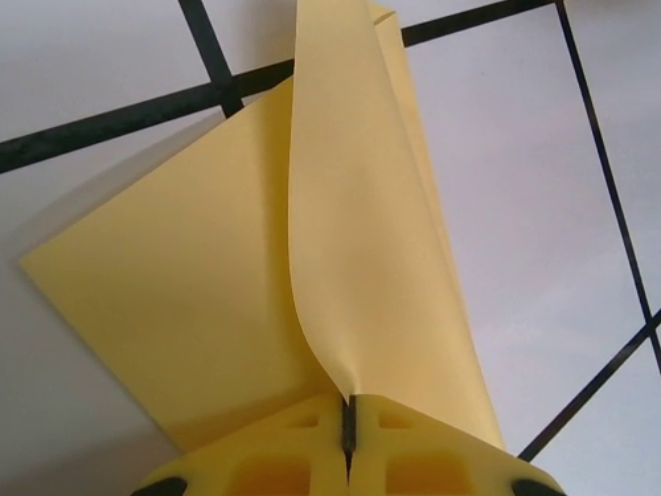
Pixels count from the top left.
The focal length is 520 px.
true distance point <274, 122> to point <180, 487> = 0.058 m
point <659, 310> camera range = 0.157 m
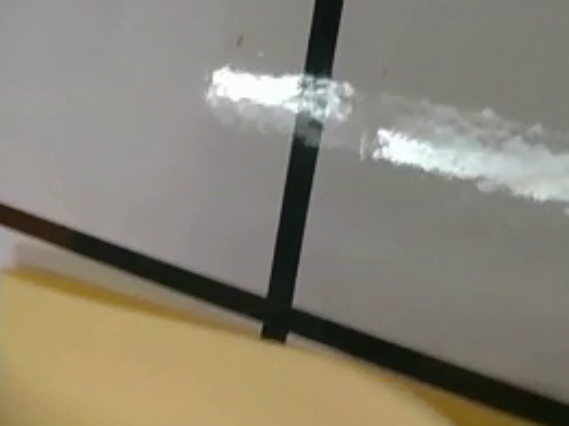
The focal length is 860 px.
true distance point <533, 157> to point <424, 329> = 0.025 m
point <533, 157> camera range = 0.096 m
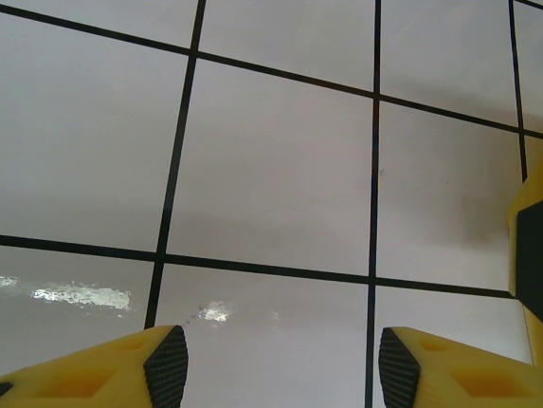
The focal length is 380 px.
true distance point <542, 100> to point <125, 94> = 0.252 m
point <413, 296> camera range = 0.185 m
